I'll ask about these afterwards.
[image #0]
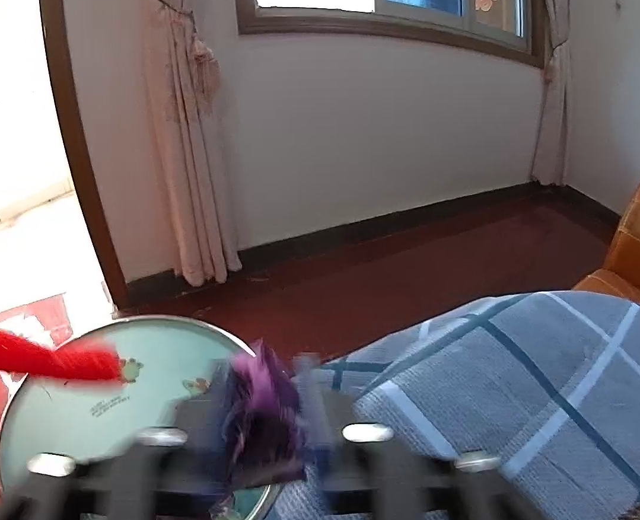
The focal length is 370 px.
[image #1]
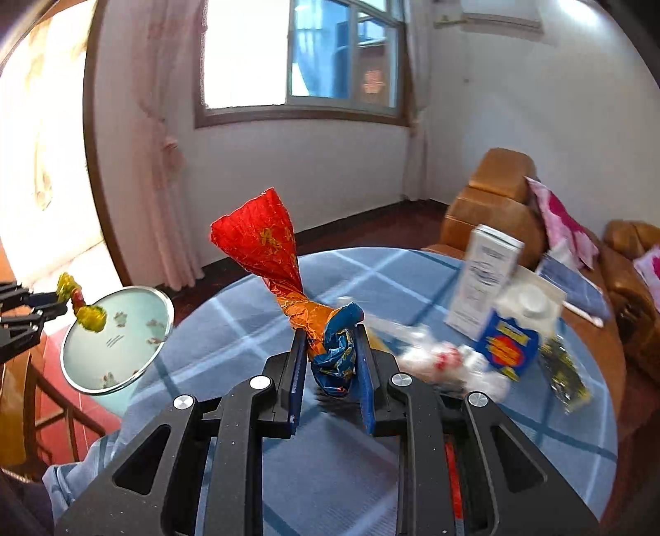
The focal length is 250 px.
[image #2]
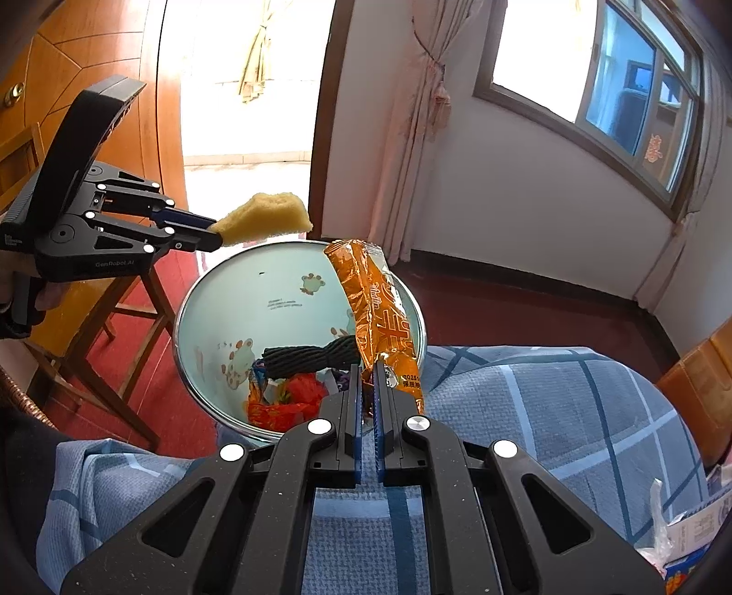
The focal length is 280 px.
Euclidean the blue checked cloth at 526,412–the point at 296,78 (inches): 111
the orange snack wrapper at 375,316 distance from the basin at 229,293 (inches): 8
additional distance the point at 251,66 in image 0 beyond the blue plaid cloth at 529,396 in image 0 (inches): 31
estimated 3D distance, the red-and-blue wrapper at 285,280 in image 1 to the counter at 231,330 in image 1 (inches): 7
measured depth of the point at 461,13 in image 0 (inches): 54
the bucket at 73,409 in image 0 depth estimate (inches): 10
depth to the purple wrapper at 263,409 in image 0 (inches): 4
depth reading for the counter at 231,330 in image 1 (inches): 11
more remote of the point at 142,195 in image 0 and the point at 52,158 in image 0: point at 52,158 in image 0
